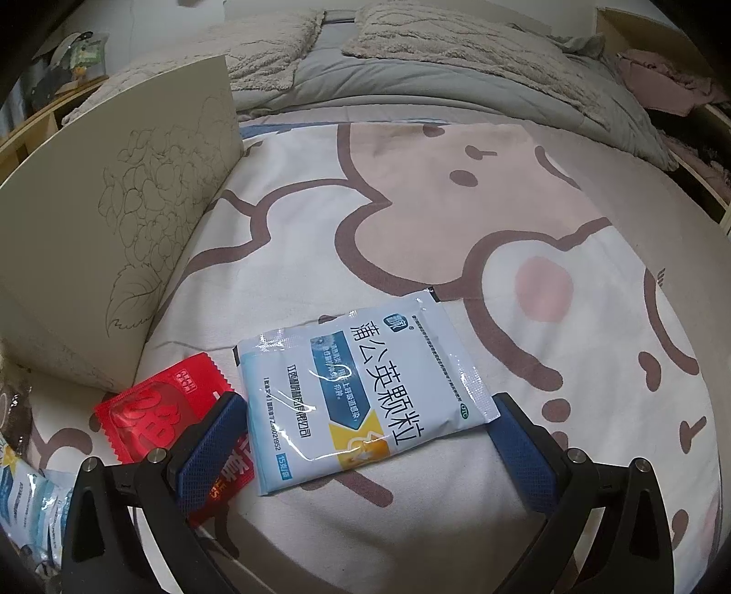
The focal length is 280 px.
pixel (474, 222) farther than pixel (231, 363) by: 5.7 cm
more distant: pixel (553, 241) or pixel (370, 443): Pixel (553, 241)
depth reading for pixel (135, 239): 10.7 cm
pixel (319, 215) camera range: 17.5 cm
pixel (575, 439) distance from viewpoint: 8.4 cm
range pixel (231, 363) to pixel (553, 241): 20.1 cm
